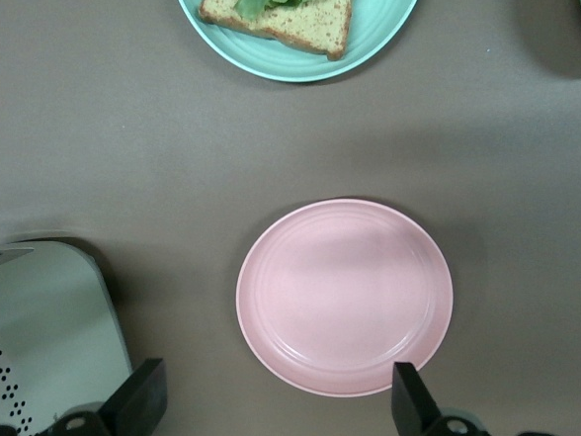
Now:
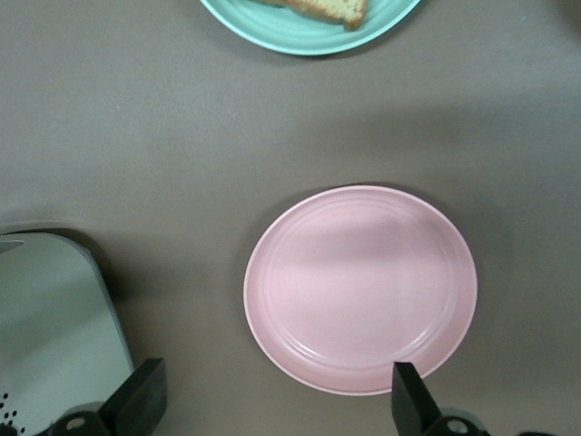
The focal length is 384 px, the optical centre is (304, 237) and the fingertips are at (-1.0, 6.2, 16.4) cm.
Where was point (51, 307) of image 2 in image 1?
[58, 309]
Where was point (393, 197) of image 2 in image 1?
[375, 210]
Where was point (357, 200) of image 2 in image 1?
[341, 212]
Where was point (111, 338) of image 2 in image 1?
[112, 340]
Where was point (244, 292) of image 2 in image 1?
[236, 298]
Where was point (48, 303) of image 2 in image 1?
[55, 305]
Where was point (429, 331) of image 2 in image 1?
[410, 336]
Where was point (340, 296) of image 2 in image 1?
[327, 302]
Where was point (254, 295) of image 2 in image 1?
[246, 300]
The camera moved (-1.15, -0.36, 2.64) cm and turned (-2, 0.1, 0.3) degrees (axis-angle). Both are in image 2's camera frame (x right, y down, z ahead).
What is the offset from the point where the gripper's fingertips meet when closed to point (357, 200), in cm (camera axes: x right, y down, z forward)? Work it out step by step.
In image 1: (341, 212)
Lens distortion: small
Corrected for the turn = (341, 212) rotated by (2, -0.1, -0.3) degrees = (340, 198)
Parallax in x = 340 − 357 = -17 px
Pixels from centre = 340 − 304 = 36 px
Depth = (focal length × move right − pixels from centre × move ahead) / parallax = (384 × (-1.15) − 36 × 2.64) / (-17) = (-441.6 − 95.04) / (-17) = -536.64 / (-17) = 31.6 cm
Right of the camera = (x − centre x) × depth / focal length = (357 − 304) × 31.6 / 384 = 4.4 cm
Down from the camera = (y − centre y) × depth / focal length = (200 − 237) × 31.6 / 384 = -3.0 cm
From the fingertips = (right, down, depth) − fingertips = (4.4, -3.0, 31.6) − (-1.0, 6.2, 16.4) = (5.4, -9.2, 15.2) cm
If I closed now, would that point be between the fingertips? no
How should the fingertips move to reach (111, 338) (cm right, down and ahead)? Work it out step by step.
In image 1: (112, 340)
Lens distortion: small
Corrected for the turn = (112, 340) rotated by (2, -0.1, -0.3) degrees = (113, 327)
Parallax in y = 327 − 338 = -11 px
Pixels from centre = 327 − 237 = 90 px
Depth = (focal length × move down − pixels from centre × move ahead) / parallax = (384 × (-0.36) − 90 × 2.64) / (-11) = (-138.24 − 237.6) / (-11) = -375.84 / (-11) = 34.2 cm
Right of the camera ≈ -17.4 cm
Down from the camera ≈ 9.1 cm
From the fingertips = (right, down, depth) − fingertips = (-17.4, 9.1, 34.2) − (-1.0, 6.2, 16.4) = (-16.4, 2.9, 17.8) cm
If I closed now, would that point be between the fingertips? no
